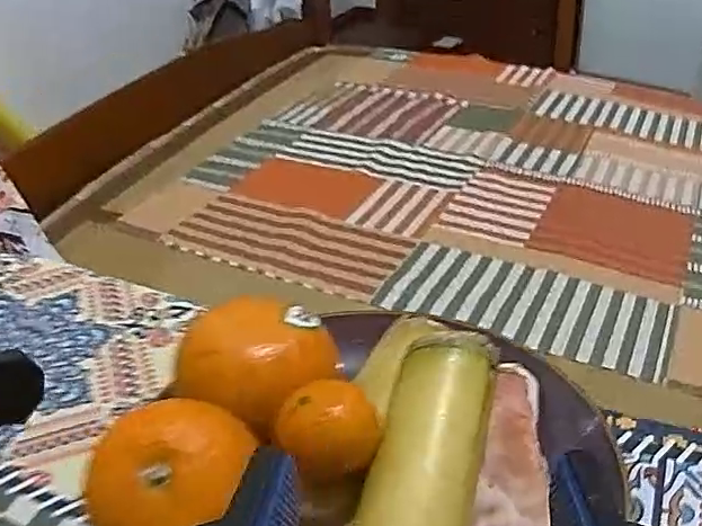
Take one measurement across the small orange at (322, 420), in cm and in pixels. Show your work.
Actual span ≈ 3.2 cm
Opposite edges: (304, 385), (349, 474)
Span in the image = √((349 - 304)² + (474 - 385)²) = 100 px
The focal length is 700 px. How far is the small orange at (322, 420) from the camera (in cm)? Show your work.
Distance = focal length · actual span / span in the image = 700 · 3.2 / 100 = 22.4 cm
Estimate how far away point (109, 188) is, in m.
0.89
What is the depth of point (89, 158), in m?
0.87
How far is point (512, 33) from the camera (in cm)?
261.9
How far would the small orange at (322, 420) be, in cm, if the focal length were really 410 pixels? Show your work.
Distance = focal length · actual span / span in the image = 410 · 3.2 / 100 = 13.1 cm
